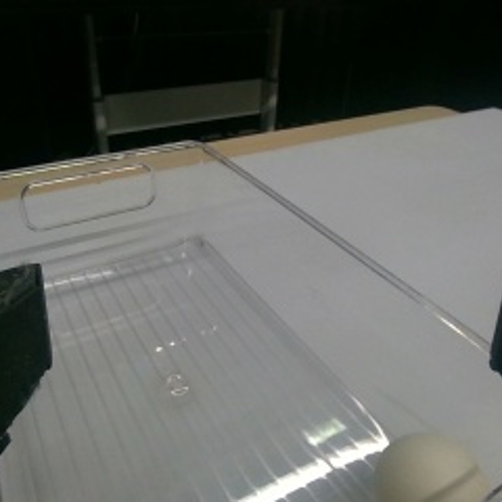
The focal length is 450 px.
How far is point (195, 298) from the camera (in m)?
0.293
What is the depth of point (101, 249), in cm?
33.4
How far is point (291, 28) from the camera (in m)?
1.849
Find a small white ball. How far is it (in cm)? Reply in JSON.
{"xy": [425, 467], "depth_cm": 15.7}
